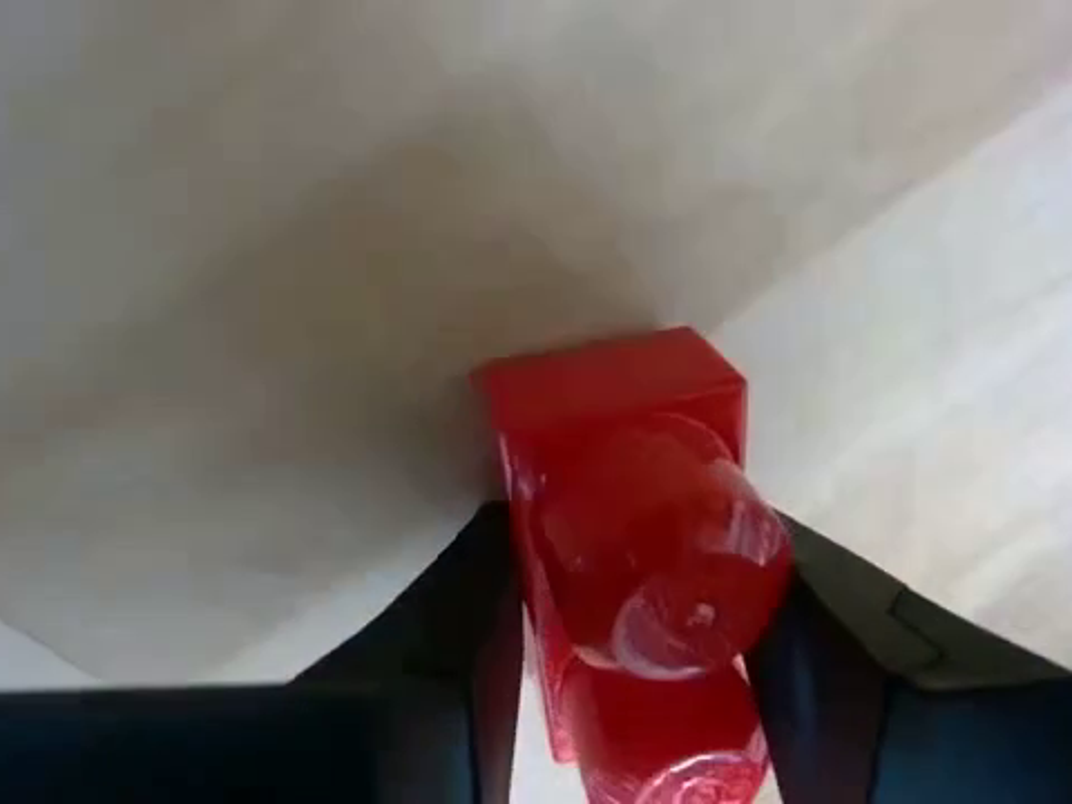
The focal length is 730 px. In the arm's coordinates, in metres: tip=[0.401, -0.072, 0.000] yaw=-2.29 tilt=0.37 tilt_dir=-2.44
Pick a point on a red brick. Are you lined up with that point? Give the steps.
Red brick: at (633, 525)
Where the gripper would land: (603, 510)
Offset right in the picture ≈ -0.014 m, after correcting for the viewing angle (in raw pixels, the point is right of the landing spot)
Offset up in the picture ≈ 0.021 m, after correcting for the viewing angle (in raw pixels, the point is below the landing spot)
Picture right, in the arm's axes = (cos(yaw), sin(yaw)) = (cos(-2.29), sin(-2.29)) = (-0.659, -0.752)
Picture up, in the arm's axes = (-sin(yaw), cos(yaw)) = (0.752, -0.659)
Move = offset right * picture right + offset up * picture up = -0.014 * (-0.659, -0.752) + 0.021 * (0.752, -0.659) = (0.025, -0.003) m
Target = tip + move = (0.401, -0.072) + (0.025, -0.003) = (0.426, -0.075) m
Distance to move = sqrt(0.025^2 + (-0.003)^2) = 0.025 m
Lined up (within 0.02 m)? 0.025 >= 0.02, so no
